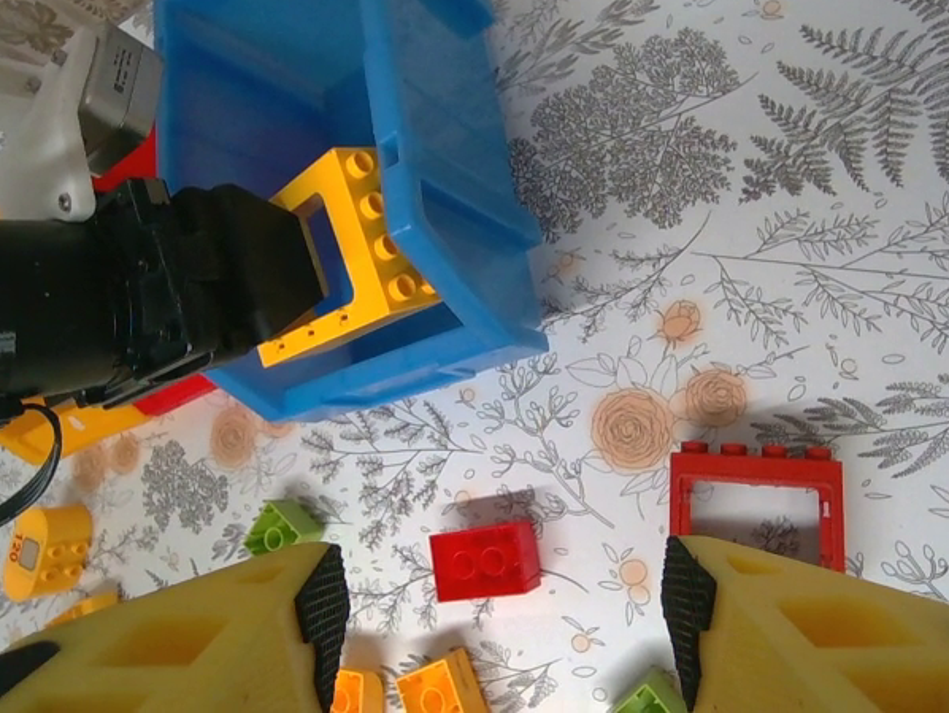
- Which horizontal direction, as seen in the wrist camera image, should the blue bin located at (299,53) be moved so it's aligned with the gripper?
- right
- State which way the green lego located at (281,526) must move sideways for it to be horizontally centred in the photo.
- right
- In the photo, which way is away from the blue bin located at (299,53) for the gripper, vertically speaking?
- down
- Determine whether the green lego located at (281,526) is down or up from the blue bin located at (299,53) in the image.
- down
